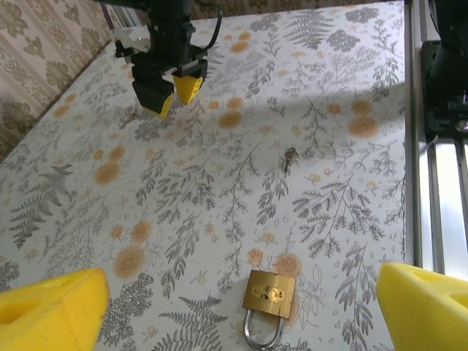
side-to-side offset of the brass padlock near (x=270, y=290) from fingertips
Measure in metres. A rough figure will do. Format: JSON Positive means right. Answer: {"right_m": 0.03}
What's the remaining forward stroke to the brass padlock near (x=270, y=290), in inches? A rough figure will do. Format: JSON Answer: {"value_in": 5}
